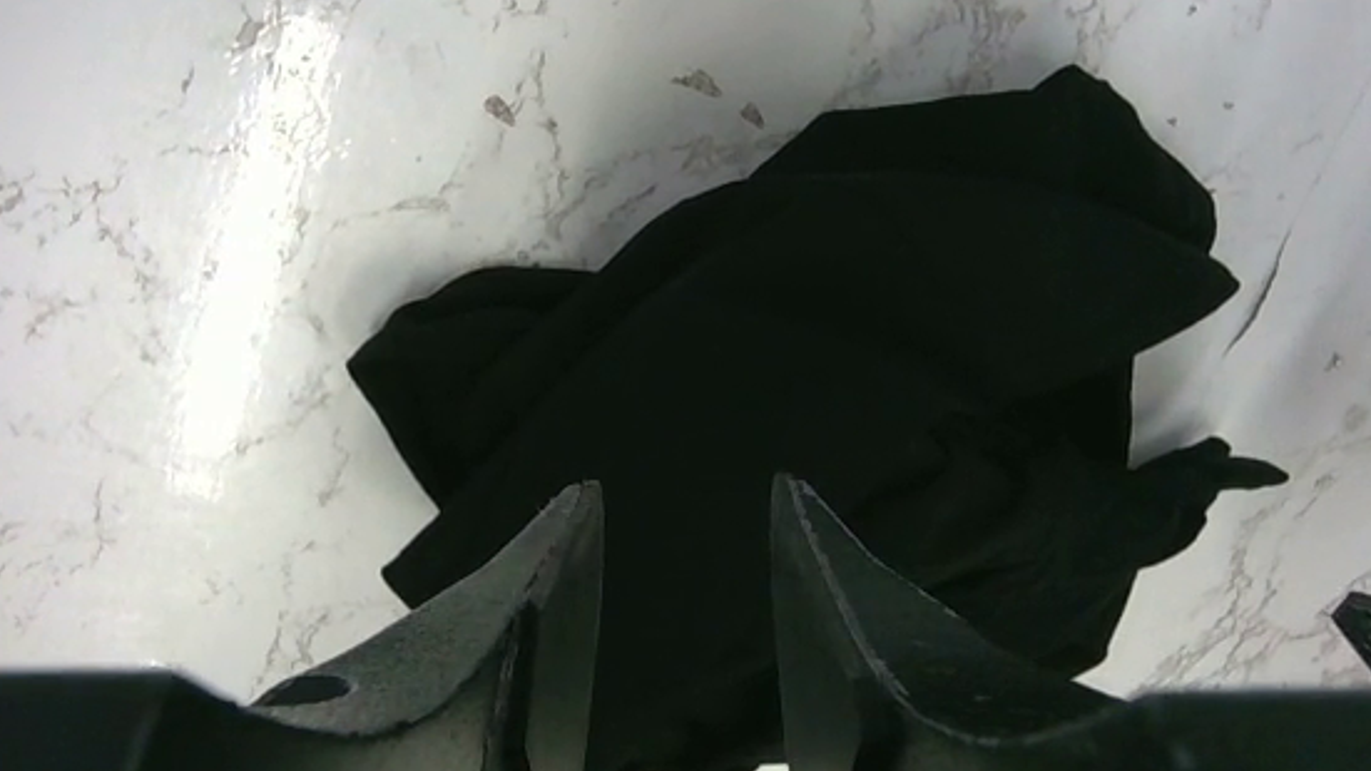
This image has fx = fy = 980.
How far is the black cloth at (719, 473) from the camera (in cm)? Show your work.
Physical size: about 26.4 cm
Opposite edges: (392, 586), (1225, 299)
Size in the image = sqrt((1225 - 392)^2 + (586 - 299)^2) = 881 px
Depth = focal length * physical size / size in the image = 980 * 26.4 / 881 = 29.4 cm
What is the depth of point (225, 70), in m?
0.28
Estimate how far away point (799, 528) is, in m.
0.12
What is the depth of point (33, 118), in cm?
27.0
